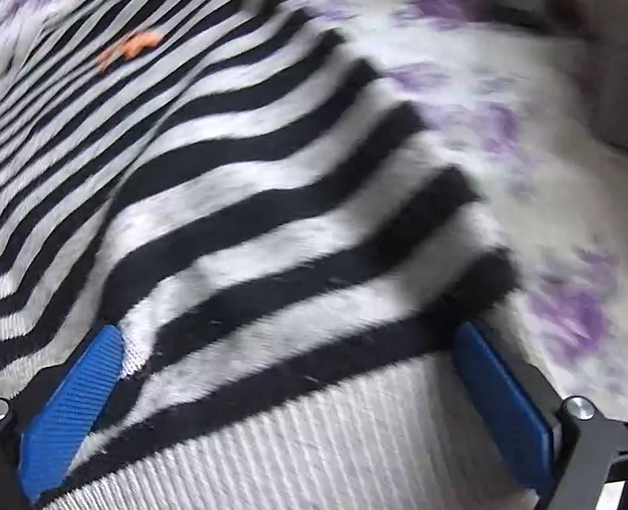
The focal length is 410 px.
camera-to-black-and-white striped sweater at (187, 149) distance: 13.7 centimeters
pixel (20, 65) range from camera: 26.3 centimeters
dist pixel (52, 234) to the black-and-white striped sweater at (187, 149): 7.7 centimeters
